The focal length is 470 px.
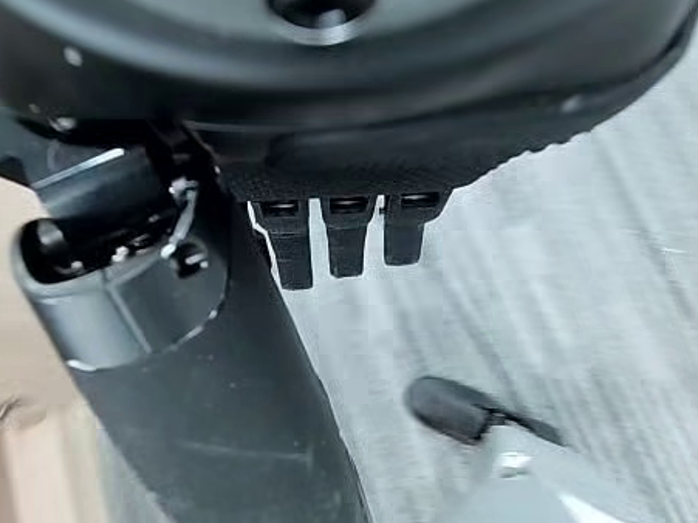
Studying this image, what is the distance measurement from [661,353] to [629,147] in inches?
9.48

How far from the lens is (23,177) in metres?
0.058

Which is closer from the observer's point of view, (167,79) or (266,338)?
(167,79)

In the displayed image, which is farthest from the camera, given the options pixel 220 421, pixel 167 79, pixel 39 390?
pixel 39 390

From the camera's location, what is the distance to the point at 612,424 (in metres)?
0.536

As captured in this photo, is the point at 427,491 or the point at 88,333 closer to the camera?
the point at 88,333

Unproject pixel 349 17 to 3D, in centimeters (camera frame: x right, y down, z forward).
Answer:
(0.0, -2.2, 4.6)

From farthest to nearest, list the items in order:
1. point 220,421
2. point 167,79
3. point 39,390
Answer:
point 39,390
point 220,421
point 167,79

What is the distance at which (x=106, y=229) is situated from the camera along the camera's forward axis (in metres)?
0.061

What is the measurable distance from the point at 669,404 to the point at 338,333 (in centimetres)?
37.3

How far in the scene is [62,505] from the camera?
1.772 ft

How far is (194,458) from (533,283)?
0.569 metres

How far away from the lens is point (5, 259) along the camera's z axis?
0.304 metres

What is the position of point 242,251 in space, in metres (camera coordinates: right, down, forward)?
(-0.016, -0.002, 0.068)

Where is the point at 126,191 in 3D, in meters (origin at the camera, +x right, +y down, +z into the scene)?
(-0.029, -0.009, 0.058)

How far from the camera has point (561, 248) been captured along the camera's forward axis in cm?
59.3

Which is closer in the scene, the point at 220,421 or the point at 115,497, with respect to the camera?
the point at 220,421

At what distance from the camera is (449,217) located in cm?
62.6

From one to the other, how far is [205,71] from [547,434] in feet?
1.941

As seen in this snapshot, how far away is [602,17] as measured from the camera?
0.158ft

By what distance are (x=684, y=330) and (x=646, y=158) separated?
201mm

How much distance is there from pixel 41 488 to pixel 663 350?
762 millimetres

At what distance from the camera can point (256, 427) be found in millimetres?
74
